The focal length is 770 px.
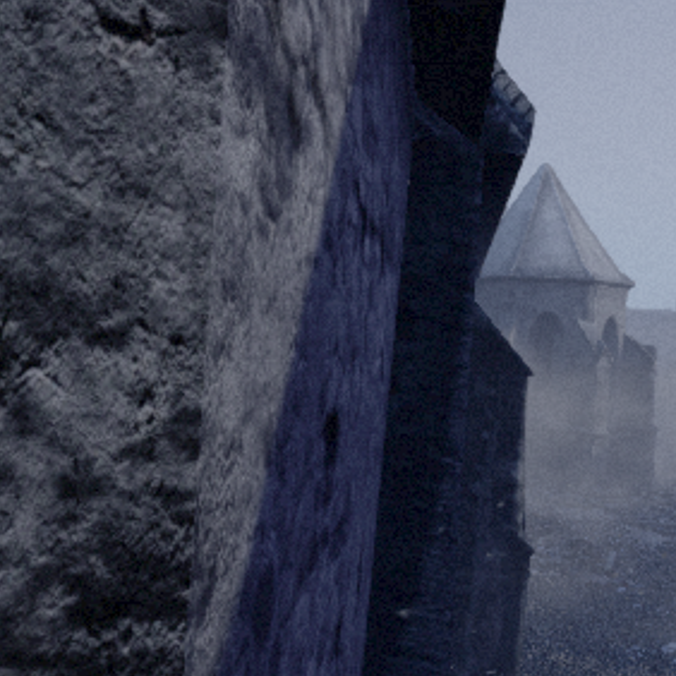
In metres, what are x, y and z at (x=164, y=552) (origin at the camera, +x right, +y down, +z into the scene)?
(-0.26, 0.31, 1.12)

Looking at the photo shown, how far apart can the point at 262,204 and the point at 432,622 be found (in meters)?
6.37

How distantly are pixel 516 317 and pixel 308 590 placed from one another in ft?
84.9

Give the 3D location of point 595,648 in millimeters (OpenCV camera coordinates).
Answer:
(4138, 4997, 12489)

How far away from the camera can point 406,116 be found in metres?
5.71

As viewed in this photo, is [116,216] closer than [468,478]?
Yes

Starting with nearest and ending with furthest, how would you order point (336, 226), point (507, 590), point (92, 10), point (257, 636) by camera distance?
point (92, 10) → point (257, 636) → point (336, 226) → point (507, 590)

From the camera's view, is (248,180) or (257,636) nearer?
(248,180)

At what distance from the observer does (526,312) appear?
27405mm

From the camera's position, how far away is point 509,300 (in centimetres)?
2755

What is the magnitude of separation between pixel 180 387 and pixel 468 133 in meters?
6.19

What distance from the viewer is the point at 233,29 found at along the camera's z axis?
118 centimetres

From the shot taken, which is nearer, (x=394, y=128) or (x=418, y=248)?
(x=394, y=128)

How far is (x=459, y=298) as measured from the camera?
23.1 feet

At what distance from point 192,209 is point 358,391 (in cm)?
245

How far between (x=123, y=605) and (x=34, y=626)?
125mm

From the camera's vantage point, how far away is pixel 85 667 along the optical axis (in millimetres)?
1052

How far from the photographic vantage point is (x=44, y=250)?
0.99 meters

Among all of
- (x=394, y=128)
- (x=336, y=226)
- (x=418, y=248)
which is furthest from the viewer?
(x=418, y=248)

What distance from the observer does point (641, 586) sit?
16934 millimetres

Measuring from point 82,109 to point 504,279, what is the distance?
2735 cm

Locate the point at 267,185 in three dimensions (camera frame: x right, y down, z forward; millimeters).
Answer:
(-138, -295, 1475)

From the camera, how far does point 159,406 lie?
111 centimetres
